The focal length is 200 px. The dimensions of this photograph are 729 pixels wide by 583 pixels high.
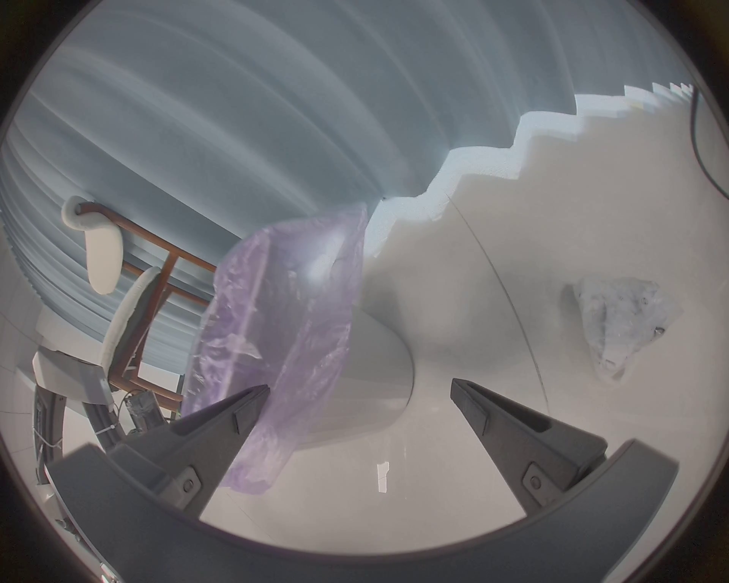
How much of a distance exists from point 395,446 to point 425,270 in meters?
0.271

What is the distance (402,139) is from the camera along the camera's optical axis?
28.8 cm

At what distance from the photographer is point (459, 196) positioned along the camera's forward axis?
1.095 feet

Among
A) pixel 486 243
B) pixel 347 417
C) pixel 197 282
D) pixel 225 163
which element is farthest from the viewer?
pixel 197 282

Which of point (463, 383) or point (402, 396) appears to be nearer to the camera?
point (463, 383)

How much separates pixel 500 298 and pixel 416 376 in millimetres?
153

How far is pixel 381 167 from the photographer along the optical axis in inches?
14.56

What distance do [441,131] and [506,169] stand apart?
152mm

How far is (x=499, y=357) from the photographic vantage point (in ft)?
0.637

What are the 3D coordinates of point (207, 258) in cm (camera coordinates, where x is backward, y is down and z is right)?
(-47.6, -9.5, -45.1)

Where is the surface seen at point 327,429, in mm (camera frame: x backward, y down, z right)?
(-143, 116, -30)

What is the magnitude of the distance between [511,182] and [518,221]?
0.091 meters

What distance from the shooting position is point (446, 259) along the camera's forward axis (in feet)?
0.996

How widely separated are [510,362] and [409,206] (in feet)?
1.202

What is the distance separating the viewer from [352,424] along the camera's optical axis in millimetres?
167

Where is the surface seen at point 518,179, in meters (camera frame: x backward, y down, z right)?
(-0.255, -0.192, 0.266)

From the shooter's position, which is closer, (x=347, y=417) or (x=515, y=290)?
(x=347, y=417)

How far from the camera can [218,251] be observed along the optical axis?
1.609 ft

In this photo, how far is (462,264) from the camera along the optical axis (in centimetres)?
28.1

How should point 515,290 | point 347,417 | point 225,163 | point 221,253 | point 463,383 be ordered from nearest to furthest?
1. point 463,383
2. point 347,417
3. point 515,290
4. point 225,163
5. point 221,253

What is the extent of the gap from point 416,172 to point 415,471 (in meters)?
0.478

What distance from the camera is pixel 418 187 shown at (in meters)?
0.362

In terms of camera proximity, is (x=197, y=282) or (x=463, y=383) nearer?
(x=463, y=383)
